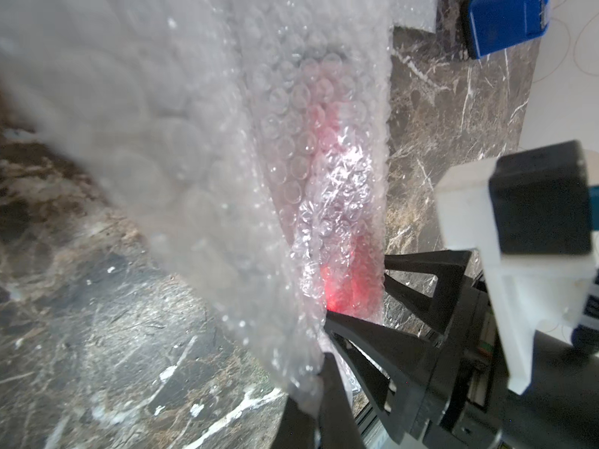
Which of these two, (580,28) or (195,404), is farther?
(580,28)

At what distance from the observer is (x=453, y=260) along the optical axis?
0.162 m

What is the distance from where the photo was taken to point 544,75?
46.6cm

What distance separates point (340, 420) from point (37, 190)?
0.437 feet

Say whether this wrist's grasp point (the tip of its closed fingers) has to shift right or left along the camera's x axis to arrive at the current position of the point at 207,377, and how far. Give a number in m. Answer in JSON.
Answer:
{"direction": "left", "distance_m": 0.067}

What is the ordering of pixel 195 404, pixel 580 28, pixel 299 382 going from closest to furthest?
1. pixel 299 382
2. pixel 195 404
3. pixel 580 28

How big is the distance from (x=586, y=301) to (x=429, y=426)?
0.265ft

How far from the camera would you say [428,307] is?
19.1 cm

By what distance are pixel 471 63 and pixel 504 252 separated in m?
0.307

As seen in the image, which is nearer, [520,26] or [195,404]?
[195,404]

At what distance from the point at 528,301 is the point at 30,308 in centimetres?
20.7

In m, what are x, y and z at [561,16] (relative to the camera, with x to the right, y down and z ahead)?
(0.479, -0.356, 0.426)

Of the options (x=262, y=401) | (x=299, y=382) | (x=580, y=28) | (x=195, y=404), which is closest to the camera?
(x=299, y=382)

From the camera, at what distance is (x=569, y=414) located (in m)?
0.099

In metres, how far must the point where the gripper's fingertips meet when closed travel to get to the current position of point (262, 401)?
0.148

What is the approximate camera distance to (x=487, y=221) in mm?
88

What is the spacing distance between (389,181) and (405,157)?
0.032 metres

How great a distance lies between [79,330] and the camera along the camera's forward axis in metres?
0.124

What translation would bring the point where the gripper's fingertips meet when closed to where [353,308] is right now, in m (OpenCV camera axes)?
(0.032, 0.004, 0.079)

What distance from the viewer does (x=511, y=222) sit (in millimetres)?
84

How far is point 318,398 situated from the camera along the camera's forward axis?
0.071m

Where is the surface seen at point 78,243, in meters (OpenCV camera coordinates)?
(-0.096, 0.008, 0.116)

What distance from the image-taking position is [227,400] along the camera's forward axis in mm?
187

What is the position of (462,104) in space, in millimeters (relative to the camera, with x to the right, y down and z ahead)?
(205, -141, 302)

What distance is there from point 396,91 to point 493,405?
21.6cm

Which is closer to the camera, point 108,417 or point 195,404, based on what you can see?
point 108,417

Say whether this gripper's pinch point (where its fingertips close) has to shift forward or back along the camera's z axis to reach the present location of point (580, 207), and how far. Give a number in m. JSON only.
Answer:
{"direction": "back", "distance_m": 0.023}
